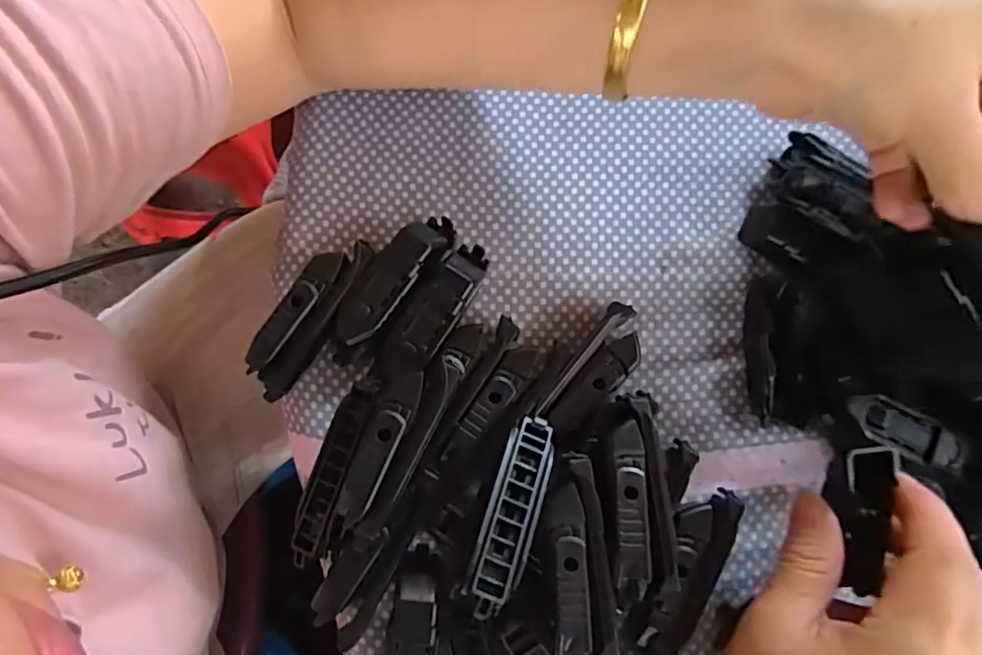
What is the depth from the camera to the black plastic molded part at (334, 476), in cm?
25.3
